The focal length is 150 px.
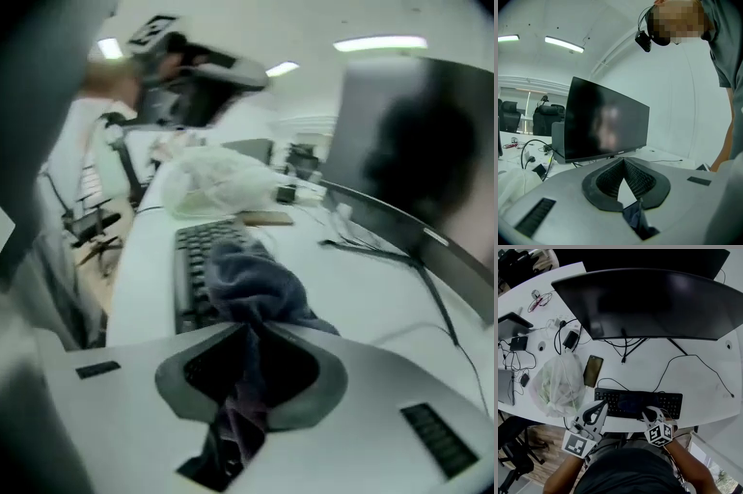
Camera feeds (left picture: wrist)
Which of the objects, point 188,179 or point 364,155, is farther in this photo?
point 188,179

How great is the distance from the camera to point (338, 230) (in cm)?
36.1

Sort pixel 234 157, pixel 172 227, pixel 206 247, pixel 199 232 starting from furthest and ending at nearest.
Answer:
pixel 234 157 → pixel 172 227 → pixel 199 232 → pixel 206 247

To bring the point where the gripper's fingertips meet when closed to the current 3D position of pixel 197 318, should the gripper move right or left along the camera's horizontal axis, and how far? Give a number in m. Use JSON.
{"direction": "left", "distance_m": 0.048}

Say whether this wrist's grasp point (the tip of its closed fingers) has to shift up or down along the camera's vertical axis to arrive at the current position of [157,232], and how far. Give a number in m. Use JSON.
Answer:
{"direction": "up", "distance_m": 0.084}

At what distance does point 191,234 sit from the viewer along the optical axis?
0.836 ft

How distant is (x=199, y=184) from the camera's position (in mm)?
335

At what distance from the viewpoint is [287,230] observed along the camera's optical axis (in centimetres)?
33.8

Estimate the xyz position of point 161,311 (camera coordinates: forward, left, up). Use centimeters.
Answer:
(14.9, 10.0, -7.4)

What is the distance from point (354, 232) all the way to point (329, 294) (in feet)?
0.920

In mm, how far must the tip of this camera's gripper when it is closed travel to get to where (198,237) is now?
180

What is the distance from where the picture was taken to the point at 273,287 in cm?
10.8

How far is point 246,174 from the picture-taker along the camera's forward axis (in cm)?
36.6

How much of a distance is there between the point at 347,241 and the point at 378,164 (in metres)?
0.188

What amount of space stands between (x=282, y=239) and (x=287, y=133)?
475.7 centimetres

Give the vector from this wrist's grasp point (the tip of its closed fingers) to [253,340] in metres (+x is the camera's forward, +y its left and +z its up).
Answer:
(-0.008, -0.004, -0.017)

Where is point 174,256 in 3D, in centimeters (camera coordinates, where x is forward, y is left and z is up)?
(20.9, 11.0, -1.5)

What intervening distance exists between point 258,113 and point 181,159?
187.94 inches

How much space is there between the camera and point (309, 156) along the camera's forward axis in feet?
4.648

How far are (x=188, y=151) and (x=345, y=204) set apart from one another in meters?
0.482

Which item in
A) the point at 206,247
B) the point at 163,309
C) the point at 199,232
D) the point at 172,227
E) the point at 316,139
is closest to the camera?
the point at 163,309

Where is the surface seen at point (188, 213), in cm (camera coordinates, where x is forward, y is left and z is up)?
(34.7, 14.6, 8.3)

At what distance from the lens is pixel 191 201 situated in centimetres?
34.0

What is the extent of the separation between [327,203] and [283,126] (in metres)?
4.521

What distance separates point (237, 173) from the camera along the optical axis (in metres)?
0.358

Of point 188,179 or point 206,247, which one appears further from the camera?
point 188,179
